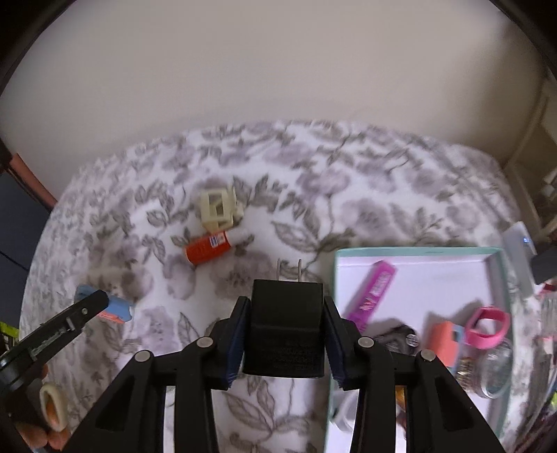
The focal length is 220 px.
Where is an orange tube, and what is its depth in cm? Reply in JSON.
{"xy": [208, 249], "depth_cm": 22.6}
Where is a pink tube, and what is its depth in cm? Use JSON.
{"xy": [374, 291], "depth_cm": 18.8}
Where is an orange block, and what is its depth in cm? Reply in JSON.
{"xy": [444, 343], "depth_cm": 14.4}
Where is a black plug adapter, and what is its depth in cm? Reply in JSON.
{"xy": [285, 331], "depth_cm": 9.5}
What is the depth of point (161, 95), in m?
0.319
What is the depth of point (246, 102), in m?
0.334
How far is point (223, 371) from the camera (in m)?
0.066
